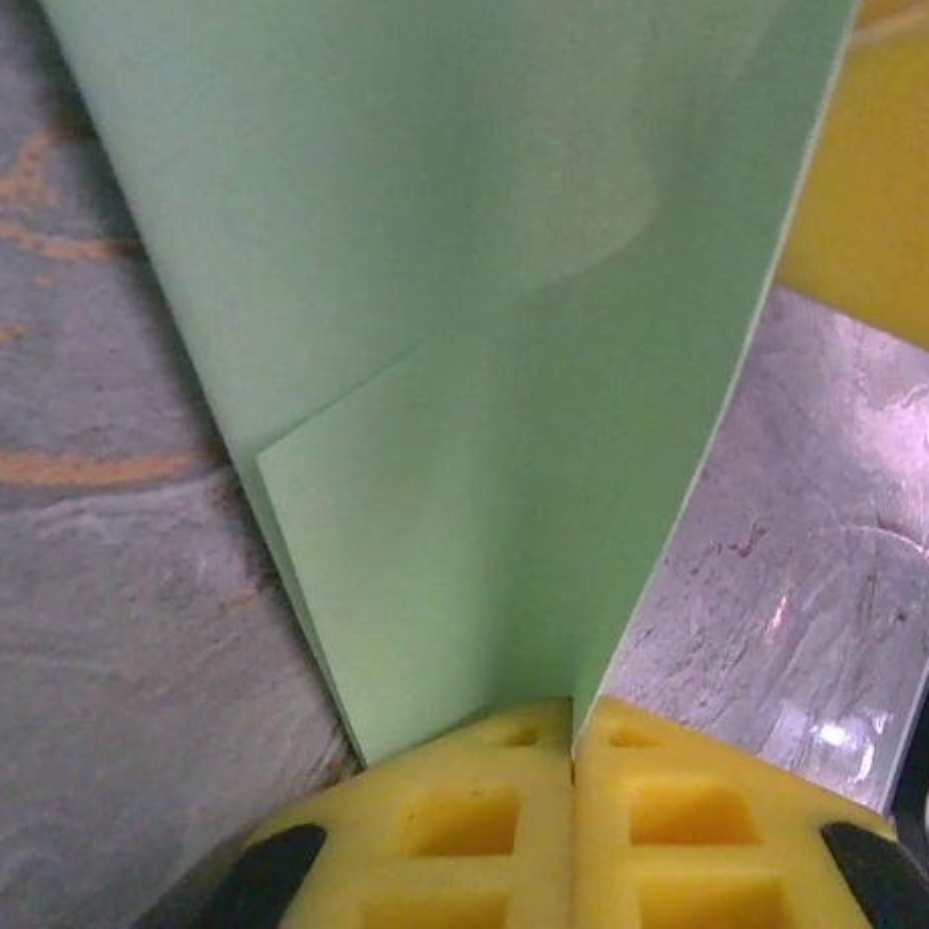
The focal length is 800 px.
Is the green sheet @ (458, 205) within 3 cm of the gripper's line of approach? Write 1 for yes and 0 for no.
0
